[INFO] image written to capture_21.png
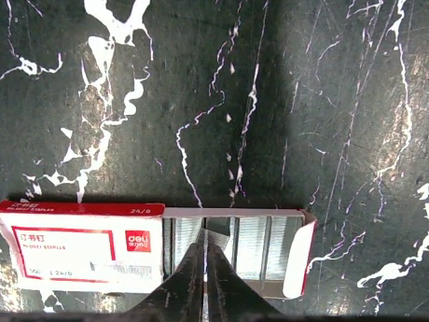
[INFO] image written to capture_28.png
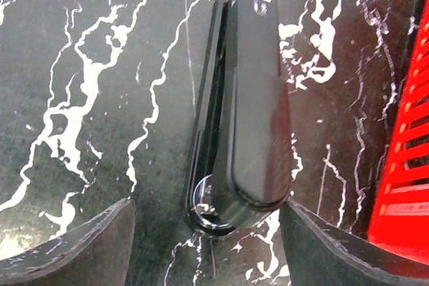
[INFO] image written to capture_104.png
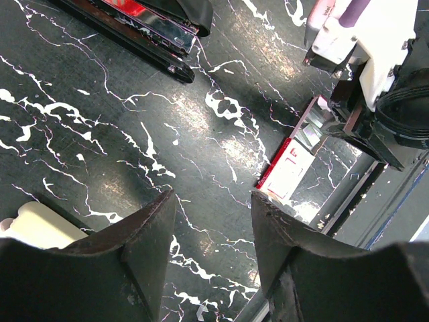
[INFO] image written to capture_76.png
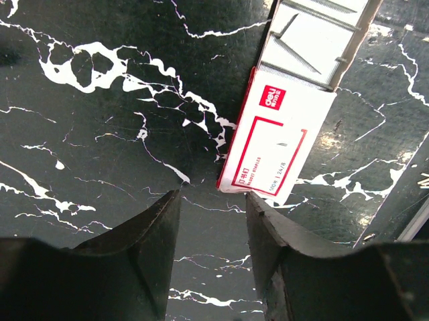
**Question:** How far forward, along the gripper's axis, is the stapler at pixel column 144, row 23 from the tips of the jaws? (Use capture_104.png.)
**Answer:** About 14.8 cm, forward only.

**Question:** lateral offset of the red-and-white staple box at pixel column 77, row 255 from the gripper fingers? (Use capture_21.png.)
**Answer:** Looks like 5.4 cm left.

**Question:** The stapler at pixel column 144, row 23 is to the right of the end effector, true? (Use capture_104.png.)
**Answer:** Nope

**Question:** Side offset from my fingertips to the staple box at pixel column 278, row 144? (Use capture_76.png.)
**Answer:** Maybe 3.3 cm right.

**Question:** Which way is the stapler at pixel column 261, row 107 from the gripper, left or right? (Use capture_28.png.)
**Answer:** Should be right.

